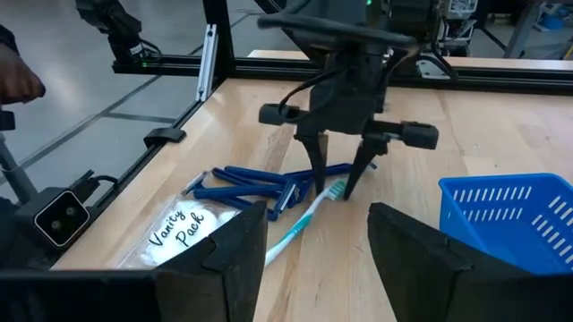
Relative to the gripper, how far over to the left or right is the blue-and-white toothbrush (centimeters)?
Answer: Probably 4.2 centimetres right.
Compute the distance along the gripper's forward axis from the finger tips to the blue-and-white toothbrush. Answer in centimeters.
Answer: About 20.7 centimetres along the axis.
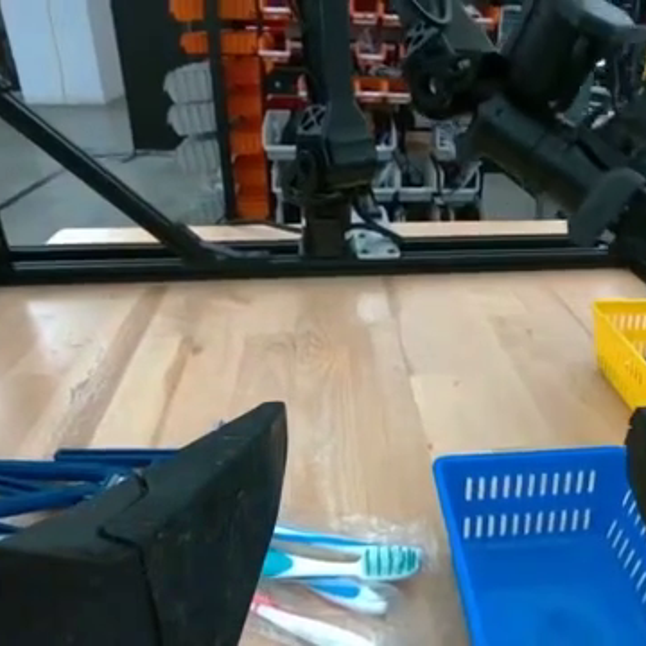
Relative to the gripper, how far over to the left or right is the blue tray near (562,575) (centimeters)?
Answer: Probably 7.9 centimetres right.
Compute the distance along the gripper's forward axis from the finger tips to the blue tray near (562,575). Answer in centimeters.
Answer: About 14.8 centimetres along the axis.
